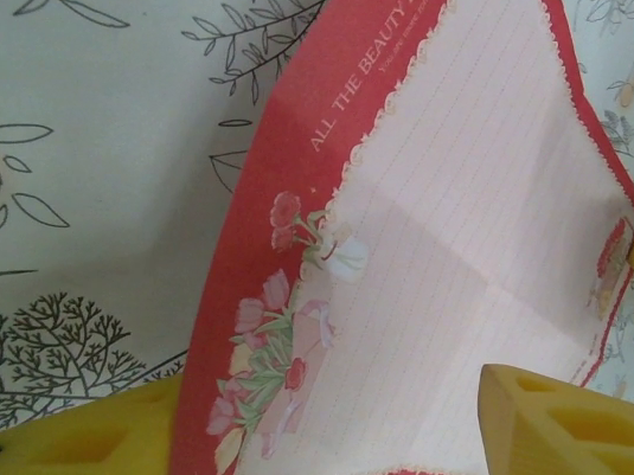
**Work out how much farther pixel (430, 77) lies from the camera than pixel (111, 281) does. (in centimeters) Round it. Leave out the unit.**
3

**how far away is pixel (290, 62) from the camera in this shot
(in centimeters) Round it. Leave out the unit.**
10

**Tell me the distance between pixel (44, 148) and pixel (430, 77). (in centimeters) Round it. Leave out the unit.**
10

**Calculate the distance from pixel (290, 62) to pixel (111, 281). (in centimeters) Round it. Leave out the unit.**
6

